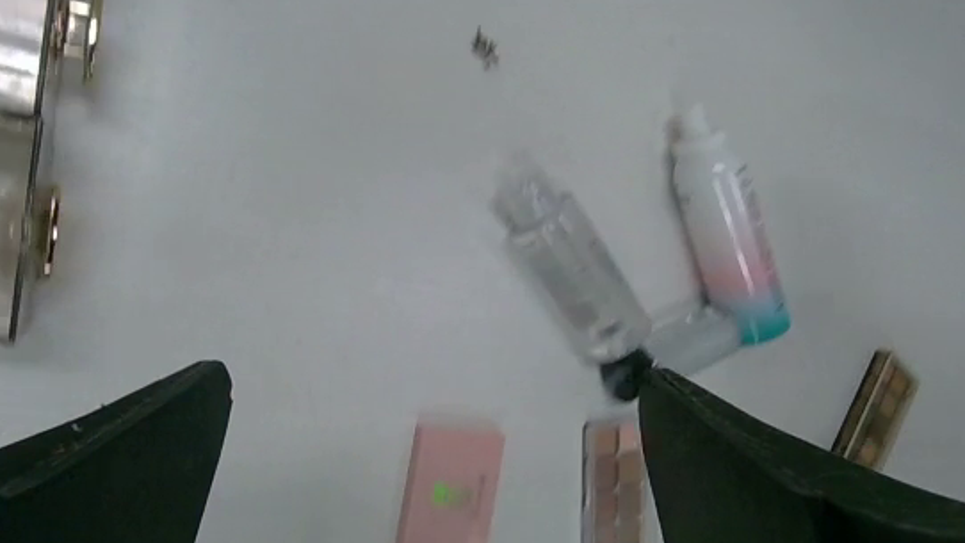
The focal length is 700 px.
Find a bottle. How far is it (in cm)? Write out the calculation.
Location: (714, 189)
Opposite edges: (690, 107), (758, 343)
Apparent size = sqrt((758 - 690)^2 + (343 - 107)^2) = 246 px
Real size: about 15.4 cm
Distance from the camera = focal length * real size / apparent size = 700 * 15.4 / 246 = 43.8 cm
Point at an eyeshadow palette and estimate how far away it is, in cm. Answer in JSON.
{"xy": [618, 524], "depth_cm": 43.6}
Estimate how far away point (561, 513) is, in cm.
42.0
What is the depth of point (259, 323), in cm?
33.5
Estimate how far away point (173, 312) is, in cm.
31.8
